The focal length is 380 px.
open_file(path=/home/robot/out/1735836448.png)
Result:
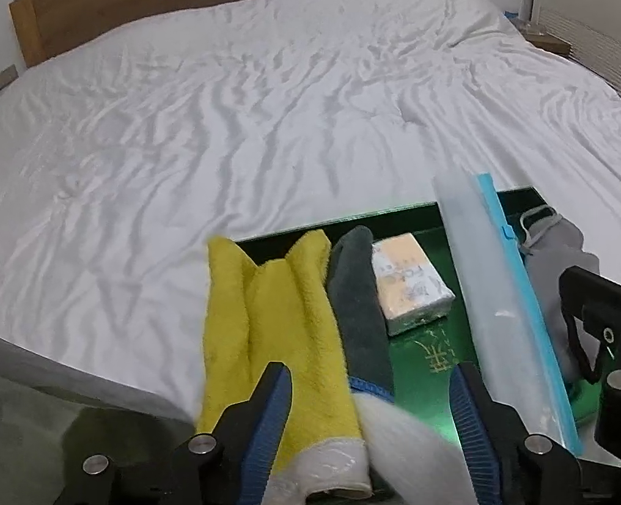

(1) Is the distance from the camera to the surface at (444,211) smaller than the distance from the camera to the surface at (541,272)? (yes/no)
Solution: No.
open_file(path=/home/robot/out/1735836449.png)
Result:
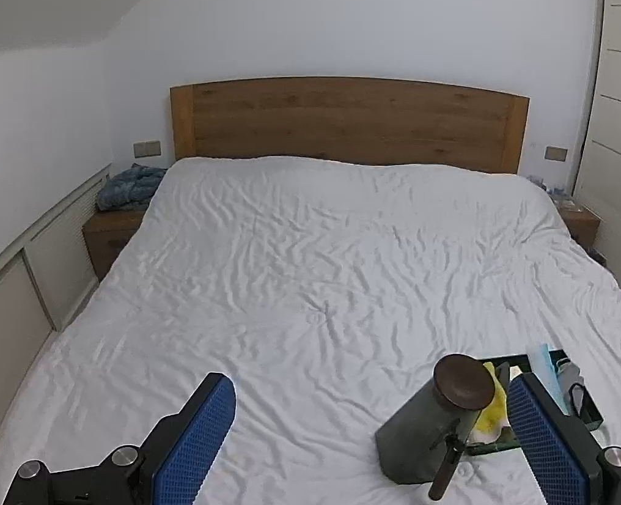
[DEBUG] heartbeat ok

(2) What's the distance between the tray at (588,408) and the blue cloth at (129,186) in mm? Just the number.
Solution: 2015
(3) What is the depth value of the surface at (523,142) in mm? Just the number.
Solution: 1837
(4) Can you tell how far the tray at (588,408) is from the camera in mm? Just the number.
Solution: 555
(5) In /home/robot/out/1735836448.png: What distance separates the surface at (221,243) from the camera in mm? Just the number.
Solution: 273
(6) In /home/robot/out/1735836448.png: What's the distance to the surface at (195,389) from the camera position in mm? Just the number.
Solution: 254
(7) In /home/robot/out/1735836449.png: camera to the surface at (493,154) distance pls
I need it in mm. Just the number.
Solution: 1793
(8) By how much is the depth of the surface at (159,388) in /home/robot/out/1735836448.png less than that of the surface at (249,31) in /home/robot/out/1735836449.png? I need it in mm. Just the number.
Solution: 1330
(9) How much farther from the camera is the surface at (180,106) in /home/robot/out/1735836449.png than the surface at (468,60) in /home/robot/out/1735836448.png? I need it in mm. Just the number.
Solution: 1084
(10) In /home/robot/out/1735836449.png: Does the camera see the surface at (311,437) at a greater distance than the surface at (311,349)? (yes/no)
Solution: No.
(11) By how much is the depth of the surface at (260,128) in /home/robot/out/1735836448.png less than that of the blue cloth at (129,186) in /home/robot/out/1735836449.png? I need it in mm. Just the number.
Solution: 1257
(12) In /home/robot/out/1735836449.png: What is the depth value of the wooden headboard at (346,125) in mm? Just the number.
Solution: 1767
